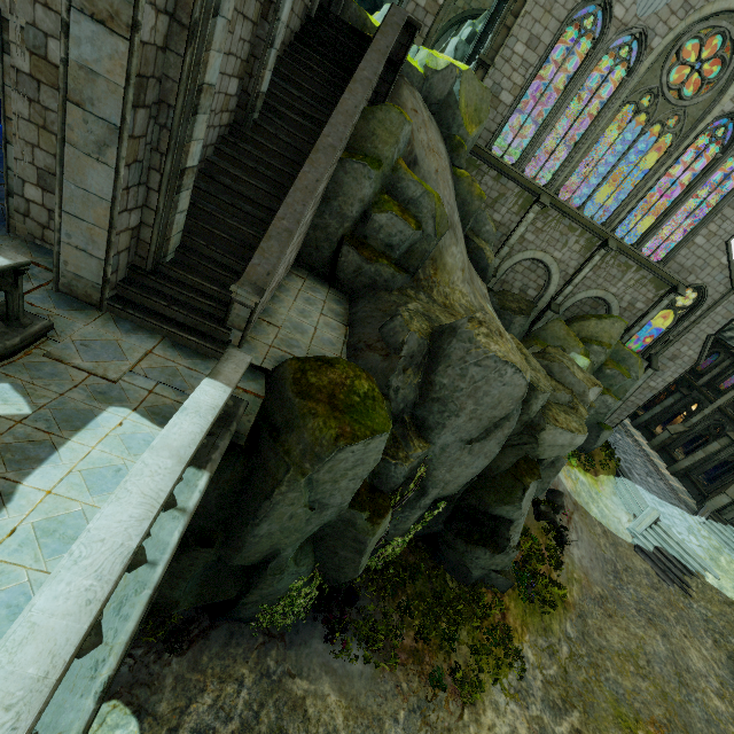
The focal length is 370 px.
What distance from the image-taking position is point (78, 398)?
5.16 metres

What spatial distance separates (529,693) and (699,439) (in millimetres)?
33289

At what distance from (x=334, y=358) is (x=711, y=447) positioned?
32007 millimetres

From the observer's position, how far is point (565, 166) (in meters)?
19.3

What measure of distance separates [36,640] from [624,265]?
27256 millimetres

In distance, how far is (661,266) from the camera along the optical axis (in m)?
21.5

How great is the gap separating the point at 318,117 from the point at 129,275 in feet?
20.0

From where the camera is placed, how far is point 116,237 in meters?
6.06

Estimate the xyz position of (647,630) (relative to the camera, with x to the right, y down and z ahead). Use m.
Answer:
(12.12, 11.38, 15.87)

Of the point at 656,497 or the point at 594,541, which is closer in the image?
the point at 594,541

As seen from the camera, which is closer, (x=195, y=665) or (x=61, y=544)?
(x=61, y=544)

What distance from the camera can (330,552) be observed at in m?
8.73

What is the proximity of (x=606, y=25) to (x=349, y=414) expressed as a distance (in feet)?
70.7

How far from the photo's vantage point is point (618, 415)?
93.1 ft

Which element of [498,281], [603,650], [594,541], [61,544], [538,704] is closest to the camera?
[61,544]

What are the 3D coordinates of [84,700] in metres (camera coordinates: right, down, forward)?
(-2.11, 2.49, 2.74)

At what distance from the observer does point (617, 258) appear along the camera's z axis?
70.9ft

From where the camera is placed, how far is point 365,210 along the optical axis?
37.6ft

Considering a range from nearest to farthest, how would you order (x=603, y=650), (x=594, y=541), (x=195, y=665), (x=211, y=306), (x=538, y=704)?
(x=211, y=306) → (x=195, y=665) → (x=538, y=704) → (x=603, y=650) → (x=594, y=541)

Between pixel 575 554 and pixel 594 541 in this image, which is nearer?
pixel 575 554

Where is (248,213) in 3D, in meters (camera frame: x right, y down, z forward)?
(-2.58, -3.32, 7.97)

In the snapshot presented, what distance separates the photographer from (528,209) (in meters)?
20.3

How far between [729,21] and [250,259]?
79.3ft
